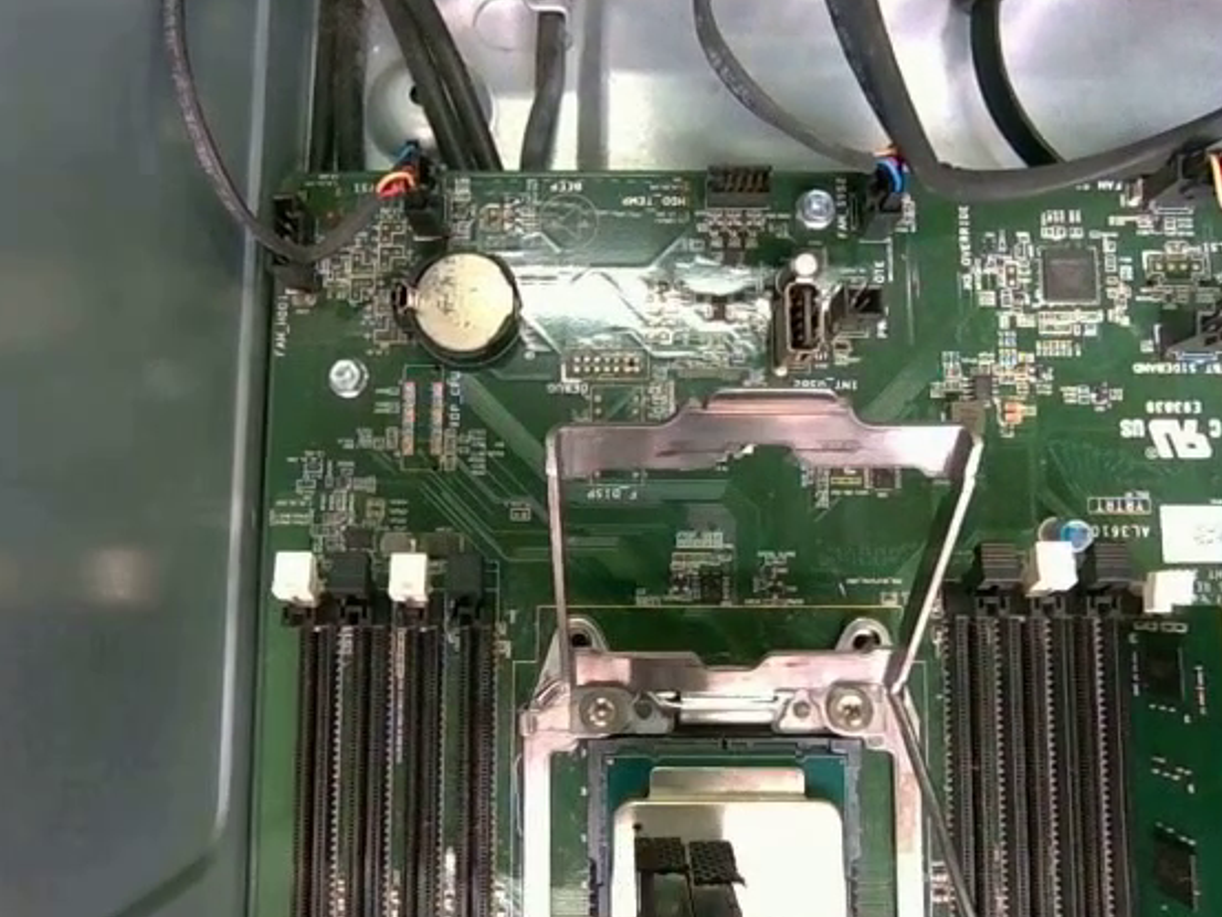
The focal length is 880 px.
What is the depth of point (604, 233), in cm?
17.8
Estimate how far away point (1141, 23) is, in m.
0.199
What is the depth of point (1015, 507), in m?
0.173
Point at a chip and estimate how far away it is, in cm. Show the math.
Pixel: (1068, 266)
Endpoints: (1041, 276), (1097, 276)
Span in pixels = 1097 - 1041 = 56 px
True span ≈ 1.1 cm
Depth = focal length · true span / span in pixels = 880 · 1.1 / 56 = 17.3 cm
